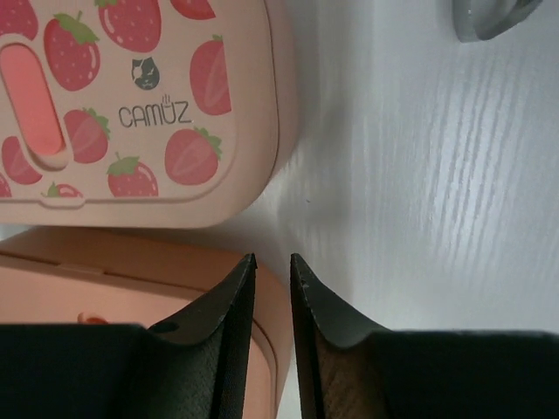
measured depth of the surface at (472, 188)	146mm.
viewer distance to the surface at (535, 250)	149mm.
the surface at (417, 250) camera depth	162mm.
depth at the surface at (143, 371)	34mm.
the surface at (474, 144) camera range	139mm.
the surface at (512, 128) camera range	134mm.
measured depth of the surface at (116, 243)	185mm.
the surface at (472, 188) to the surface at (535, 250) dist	40mm.
